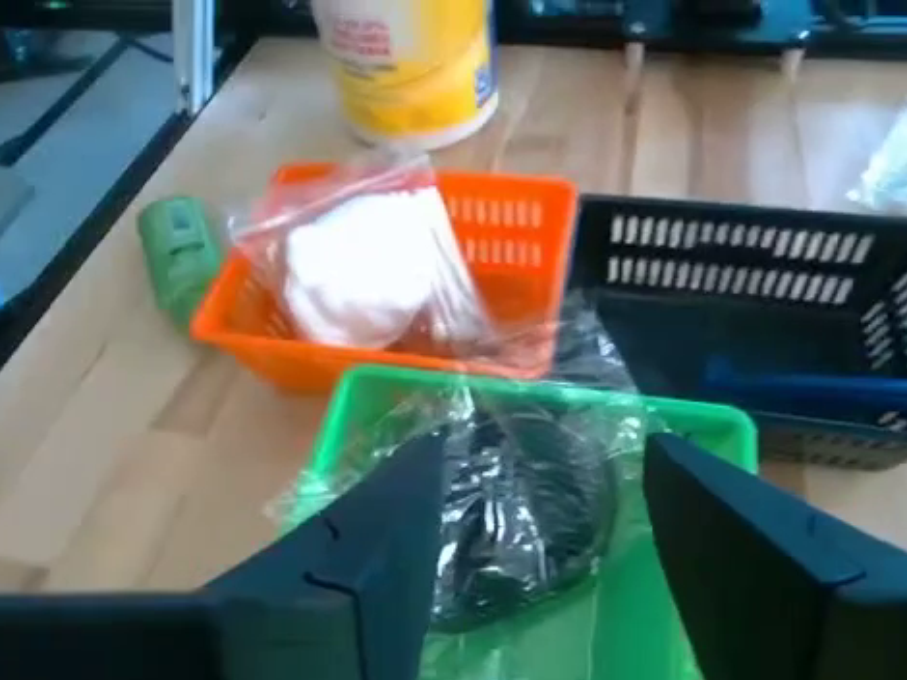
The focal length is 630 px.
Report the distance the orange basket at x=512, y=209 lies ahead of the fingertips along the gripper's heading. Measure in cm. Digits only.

21.7

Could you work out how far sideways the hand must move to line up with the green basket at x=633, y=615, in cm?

4.1 right

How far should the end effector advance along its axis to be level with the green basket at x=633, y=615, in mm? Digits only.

87

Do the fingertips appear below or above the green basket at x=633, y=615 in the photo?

above

